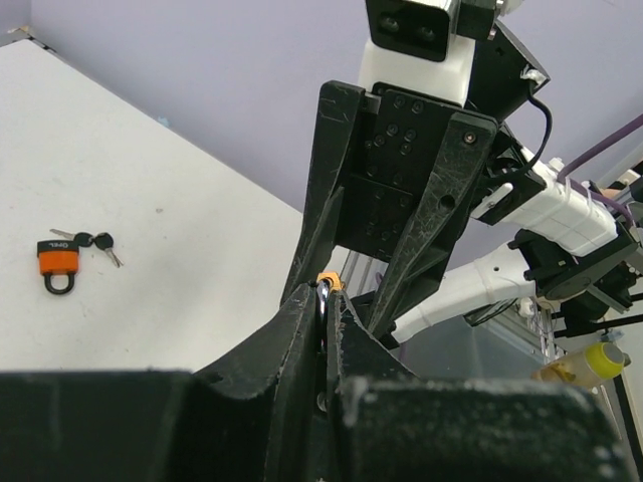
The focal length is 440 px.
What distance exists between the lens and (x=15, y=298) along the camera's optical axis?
52.8 centimetres

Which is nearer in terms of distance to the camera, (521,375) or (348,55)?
(348,55)

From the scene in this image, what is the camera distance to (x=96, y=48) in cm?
82.3

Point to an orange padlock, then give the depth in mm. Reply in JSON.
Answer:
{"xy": [57, 263], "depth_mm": 557}

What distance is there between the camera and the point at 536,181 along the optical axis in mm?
341

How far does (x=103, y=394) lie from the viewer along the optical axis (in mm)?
33

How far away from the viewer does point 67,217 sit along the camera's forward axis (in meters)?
0.622

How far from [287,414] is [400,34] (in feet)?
0.643

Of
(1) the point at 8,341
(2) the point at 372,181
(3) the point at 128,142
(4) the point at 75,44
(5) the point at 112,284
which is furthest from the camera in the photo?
(4) the point at 75,44

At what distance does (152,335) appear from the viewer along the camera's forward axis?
1.893 ft

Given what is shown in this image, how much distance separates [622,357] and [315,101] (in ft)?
2.350

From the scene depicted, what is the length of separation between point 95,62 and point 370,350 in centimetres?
94.6

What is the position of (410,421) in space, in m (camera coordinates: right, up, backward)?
(0.006, -0.013, -0.031)

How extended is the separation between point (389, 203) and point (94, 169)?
605 millimetres

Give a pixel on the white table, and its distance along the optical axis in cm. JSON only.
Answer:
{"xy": [166, 231], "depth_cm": 68.6}

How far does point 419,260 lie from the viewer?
218 millimetres

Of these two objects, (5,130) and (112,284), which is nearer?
(112,284)

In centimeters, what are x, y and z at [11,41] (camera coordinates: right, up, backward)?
(-54.5, 35.1, -78.4)

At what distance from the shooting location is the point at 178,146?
0.810 meters
